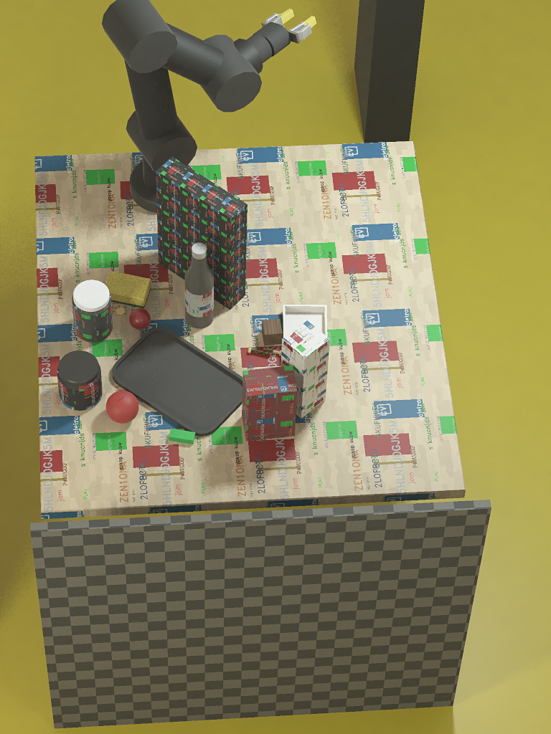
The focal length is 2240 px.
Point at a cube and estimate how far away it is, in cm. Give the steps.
Location: (272, 332)
Endpoints: (270, 320), (273, 344)
Apparent size = √((273 − 270)² + (344 − 320)²) = 24 px
True size ≈ 5.1 cm
Depth = focal length × true size ÷ apparent size = 2240 × 5.1 ÷ 24 = 476.0 cm
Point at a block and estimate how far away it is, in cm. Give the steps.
Location: (181, 436)
Endpoints: (169, 434), (194, 438)
Apparent size = √((194 − 169)² + (438 − 434)²) = 25 px
True size ≈ 5.1 cm
Depth = focal length × true size ÷ apparent size = 2240 × 5.1 ÷ 25 = 457.0 cm
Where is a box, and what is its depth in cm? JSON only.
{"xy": [307, 365], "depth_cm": 441.1}
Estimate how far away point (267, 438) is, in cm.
451.8
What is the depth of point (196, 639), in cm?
453.7
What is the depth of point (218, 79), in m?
4.533
